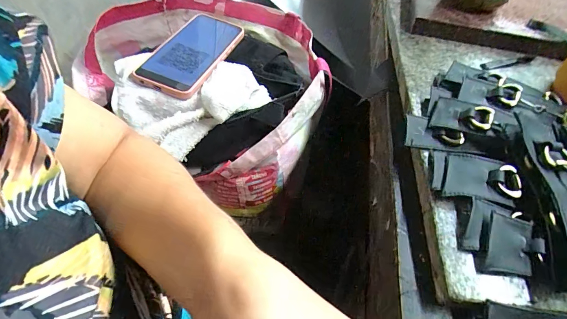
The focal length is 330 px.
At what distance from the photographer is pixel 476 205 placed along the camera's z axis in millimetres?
238

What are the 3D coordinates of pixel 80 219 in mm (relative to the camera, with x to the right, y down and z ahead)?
(-130, 38, 209)

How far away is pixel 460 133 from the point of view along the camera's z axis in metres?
0.281

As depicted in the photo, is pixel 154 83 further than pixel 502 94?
Yes

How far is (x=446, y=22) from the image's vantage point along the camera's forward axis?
385 mm

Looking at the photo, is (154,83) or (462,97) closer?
(462,97)

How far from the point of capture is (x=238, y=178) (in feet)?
1.339

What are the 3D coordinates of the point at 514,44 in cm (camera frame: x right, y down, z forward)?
(27.4, -13.7, 38.7)

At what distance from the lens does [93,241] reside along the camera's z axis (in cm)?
20.4

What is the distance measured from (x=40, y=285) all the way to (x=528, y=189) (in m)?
0.318

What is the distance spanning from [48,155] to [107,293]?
9.4 centimetres

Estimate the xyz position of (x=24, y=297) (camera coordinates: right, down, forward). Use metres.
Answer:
(-0.126, 0.067, 0.159)

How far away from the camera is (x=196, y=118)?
376 millimetres

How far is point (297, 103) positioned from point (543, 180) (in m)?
0.247

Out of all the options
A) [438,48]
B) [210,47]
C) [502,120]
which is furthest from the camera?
[210,47]

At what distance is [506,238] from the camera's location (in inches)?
8.79

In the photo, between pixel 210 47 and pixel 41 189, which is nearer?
pixel 41 189

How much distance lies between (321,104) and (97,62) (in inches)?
13.61

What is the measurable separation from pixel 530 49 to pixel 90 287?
1.619 feet

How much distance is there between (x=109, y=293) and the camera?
21.1 centimetres

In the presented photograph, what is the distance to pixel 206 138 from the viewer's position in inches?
15.11

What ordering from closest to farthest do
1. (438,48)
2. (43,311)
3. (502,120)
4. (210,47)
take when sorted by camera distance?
1. (43,311)
2. (502,120)
3. (438,48)
4. (210,47)

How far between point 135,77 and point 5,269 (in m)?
0.283
